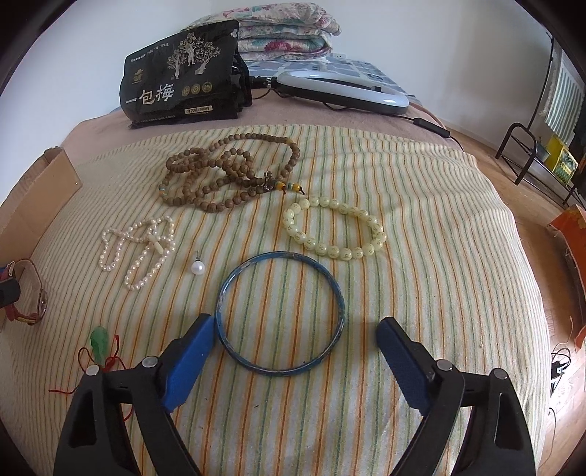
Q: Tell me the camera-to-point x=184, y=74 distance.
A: Point x=184, y=74 sits 8.6 inches from the camera.
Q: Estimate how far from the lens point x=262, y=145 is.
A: The camera sees point x=262, y=145 at a depth of 8.1 inches.
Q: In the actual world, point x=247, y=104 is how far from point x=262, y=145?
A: The real-world distance between point x=247, y=104 and point x=262, y=145 is approximately 5.9 inches.
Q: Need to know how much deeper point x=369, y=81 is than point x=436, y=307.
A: Point x=369, y=81 sits deeper in the scene than point x=436, y=307, by 10.3 inches.
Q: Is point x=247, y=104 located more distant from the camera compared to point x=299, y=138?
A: yes
